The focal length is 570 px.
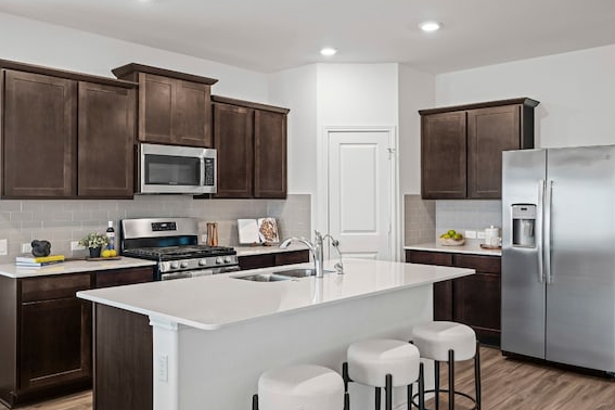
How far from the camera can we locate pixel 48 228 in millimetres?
4480

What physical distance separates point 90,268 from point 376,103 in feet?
10.7

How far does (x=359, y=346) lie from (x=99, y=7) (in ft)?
9.96

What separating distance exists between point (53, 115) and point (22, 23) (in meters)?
0.84

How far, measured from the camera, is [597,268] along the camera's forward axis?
4336 mm

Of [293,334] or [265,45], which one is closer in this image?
[293,334]

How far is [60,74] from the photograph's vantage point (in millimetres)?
4230

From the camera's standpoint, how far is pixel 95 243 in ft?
14.9

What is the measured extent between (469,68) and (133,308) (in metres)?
4.78

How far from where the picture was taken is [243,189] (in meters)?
5.65

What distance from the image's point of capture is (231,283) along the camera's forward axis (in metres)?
3.27

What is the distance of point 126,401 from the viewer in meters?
2.79

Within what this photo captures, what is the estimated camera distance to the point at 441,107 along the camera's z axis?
599cm

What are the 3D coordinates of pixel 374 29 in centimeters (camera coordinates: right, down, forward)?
(56, -146, 474)

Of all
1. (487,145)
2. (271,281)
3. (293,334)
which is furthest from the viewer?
(487,145)

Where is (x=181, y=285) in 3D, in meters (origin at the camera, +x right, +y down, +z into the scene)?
(-0.70, 0.45, 3.18)

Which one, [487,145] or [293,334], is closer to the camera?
[293,334]

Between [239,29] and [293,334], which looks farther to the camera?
[239,29]

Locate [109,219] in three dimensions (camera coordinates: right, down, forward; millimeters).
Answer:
(-1684, 124, 4870)

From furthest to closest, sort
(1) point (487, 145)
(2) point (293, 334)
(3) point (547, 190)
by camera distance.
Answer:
(1) point (487, 145)
(3) point (547, 190)
(2) point (293, 334)

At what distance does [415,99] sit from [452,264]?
72.0 inches

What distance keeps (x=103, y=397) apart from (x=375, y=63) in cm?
418

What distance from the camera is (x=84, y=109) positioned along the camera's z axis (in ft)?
14.4
